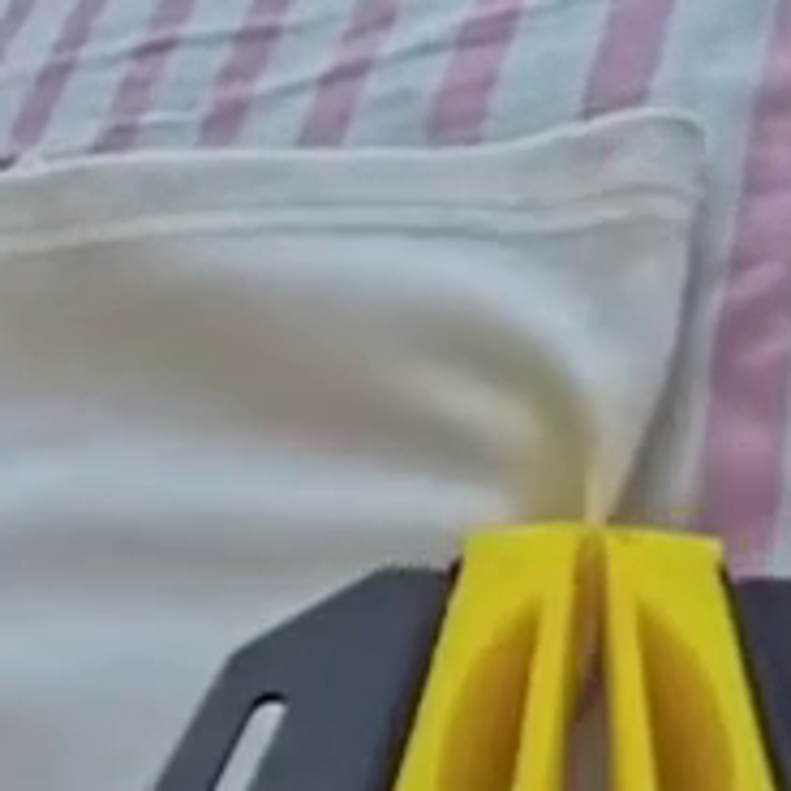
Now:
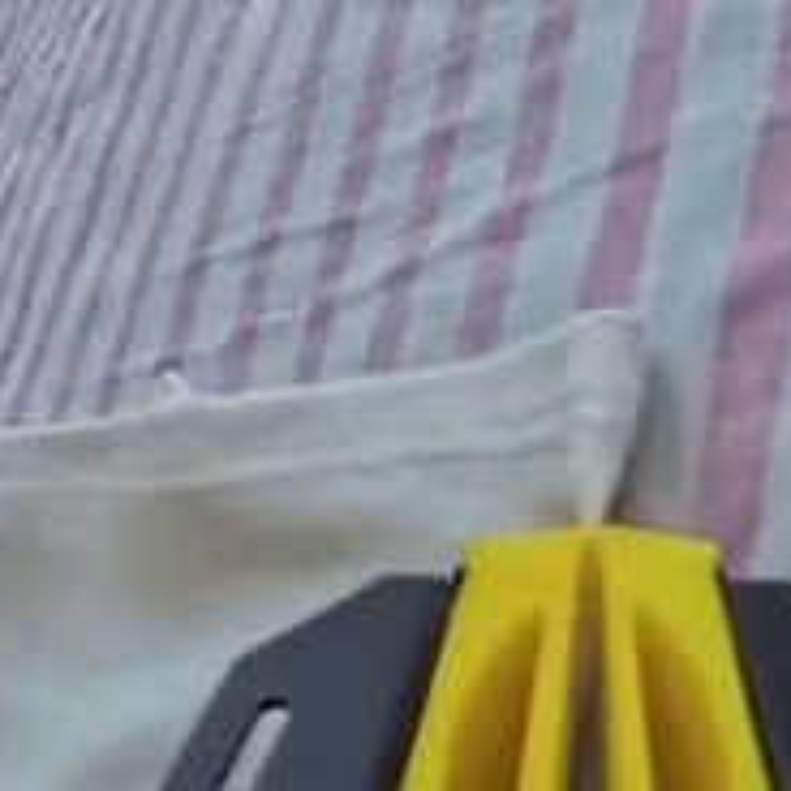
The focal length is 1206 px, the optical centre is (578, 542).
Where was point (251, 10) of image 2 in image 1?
out of view
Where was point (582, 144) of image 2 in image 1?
out of view
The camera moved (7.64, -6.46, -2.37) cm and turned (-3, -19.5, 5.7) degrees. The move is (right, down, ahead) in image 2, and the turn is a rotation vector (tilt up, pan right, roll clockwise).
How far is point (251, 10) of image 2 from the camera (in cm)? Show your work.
In image 1: out of view, so can't triangulate
Depth by eye ≈ 44.5 cm
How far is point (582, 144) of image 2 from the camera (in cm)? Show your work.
In image 1: out of view, so can't triangulate
Depth by eye ≈ 28.3 cm
